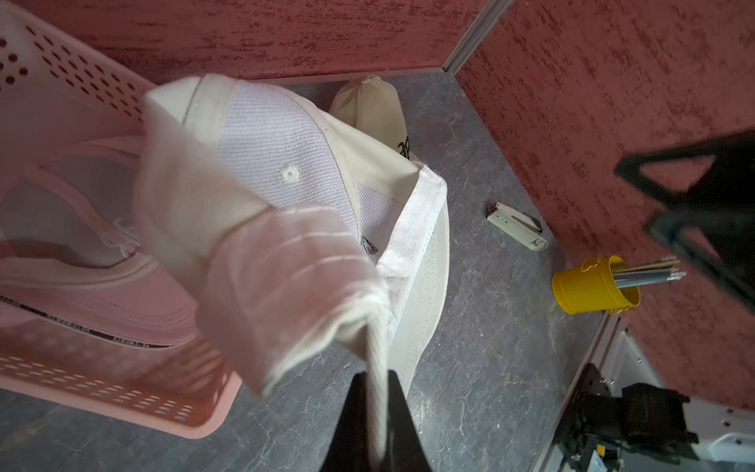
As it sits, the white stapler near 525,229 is 0.03m tall.
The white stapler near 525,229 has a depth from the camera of 0.59m.
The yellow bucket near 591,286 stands 0.11m high.
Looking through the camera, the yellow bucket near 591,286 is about 0.53m away.
